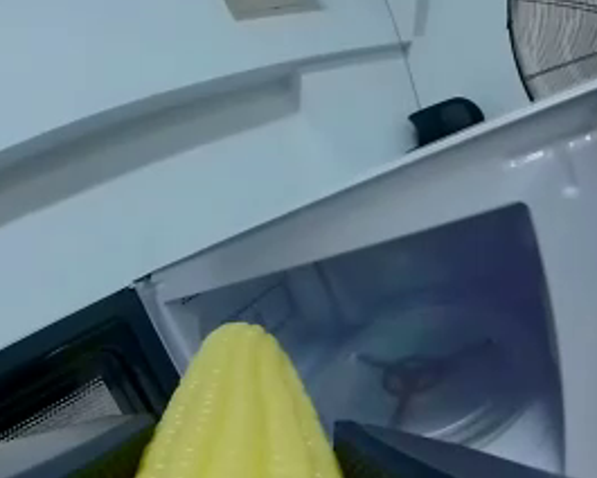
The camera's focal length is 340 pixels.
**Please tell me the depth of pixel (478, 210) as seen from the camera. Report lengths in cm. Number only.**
14.1

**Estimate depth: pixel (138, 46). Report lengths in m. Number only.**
0.914

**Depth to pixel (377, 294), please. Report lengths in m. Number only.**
0.489

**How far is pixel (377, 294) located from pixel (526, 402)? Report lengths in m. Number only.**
0.270

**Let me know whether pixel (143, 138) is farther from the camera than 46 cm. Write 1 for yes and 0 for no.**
1

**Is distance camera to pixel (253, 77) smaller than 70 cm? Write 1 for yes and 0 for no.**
0

